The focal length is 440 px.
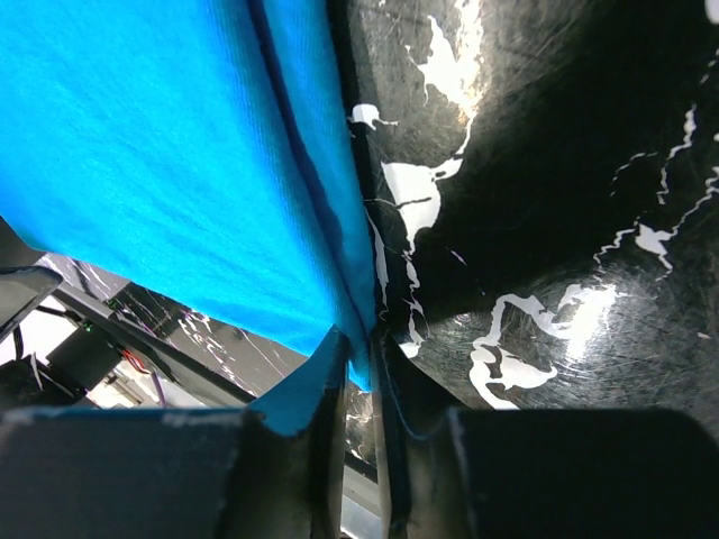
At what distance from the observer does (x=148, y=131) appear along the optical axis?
0.118 m

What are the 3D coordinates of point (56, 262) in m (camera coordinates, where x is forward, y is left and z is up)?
(0.412, 0.291, 0.012)

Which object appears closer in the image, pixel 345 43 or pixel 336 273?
pixel 345 43

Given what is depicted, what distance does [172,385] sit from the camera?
575 millimetres

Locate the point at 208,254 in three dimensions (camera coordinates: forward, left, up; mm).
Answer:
(154, 54, 7)

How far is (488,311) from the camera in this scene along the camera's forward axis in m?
0.111

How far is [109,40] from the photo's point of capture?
98mm

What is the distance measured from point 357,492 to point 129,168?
349 millimetres

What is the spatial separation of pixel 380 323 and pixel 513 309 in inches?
2.09

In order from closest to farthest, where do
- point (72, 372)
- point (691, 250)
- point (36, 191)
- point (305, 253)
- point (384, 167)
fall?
point (691, 250) → point (384, 167) → point (305, 253) → point (36, 191) → point (72, 372)

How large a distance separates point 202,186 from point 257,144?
3.7 centimetres

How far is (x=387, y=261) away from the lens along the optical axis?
4.69 inches

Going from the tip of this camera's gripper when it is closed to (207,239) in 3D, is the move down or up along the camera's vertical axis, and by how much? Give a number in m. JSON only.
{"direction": "up", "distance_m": 0.031}

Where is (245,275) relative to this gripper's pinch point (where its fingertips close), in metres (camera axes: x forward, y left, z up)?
(0.002, 0.039, 0.019)

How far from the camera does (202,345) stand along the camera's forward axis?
0.324 m

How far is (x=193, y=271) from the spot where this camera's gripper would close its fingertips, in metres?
0.072

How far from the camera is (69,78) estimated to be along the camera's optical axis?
11.9 cm

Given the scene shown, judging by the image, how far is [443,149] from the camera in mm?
83

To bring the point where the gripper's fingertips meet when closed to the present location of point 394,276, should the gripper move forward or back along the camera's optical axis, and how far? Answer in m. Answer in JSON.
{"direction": "back", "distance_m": 0.027}

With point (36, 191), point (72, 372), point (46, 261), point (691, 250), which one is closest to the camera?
point (691, 250)

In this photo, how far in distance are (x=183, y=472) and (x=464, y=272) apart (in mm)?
82

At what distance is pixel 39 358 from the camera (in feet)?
1.620

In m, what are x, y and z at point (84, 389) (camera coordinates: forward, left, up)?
(0.492, 0.316, -0.130)

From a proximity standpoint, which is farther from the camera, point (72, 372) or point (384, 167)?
point (72, 372)

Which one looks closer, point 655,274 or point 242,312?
point 655,274

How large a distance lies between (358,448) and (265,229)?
0.693 ft

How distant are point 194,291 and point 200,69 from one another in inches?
4.67
